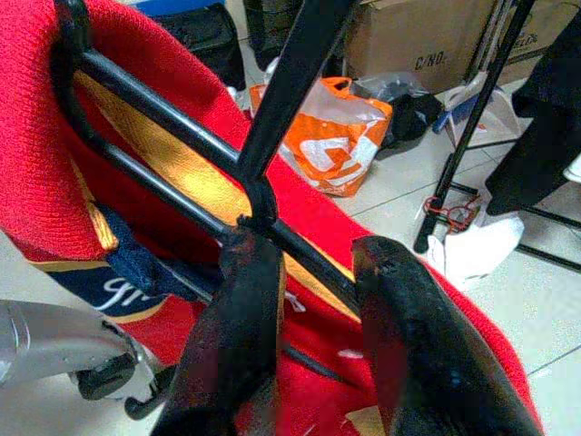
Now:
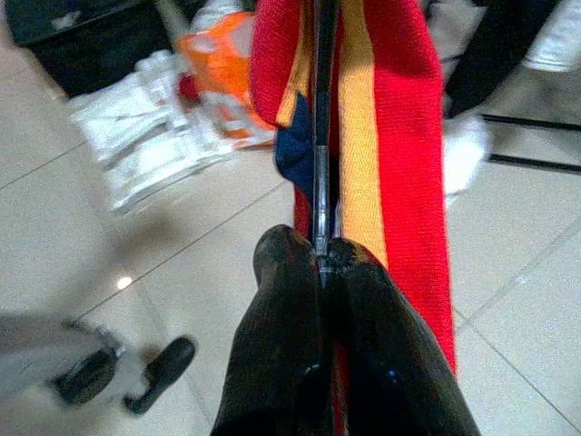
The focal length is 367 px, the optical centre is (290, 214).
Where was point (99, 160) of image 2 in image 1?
hidden
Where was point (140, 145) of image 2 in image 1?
hidden
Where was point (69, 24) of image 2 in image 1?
hidden
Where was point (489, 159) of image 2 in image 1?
[516, 248]
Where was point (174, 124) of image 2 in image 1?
hidden
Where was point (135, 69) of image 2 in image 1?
hidden
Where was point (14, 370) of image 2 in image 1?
[52, 359]
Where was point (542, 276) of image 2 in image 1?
[551, 379]
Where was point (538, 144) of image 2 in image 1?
[569, 244]
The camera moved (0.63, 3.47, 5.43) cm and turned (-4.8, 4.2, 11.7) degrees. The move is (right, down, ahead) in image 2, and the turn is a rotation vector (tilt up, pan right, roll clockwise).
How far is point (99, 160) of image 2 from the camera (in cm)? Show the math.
In image 1: hidden, so can't triangulate
Depth ≈ 103.1 cm
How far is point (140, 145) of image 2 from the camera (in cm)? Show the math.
In image 1: hidden, so can't triangulate
Depth ≈ 103.7 cm
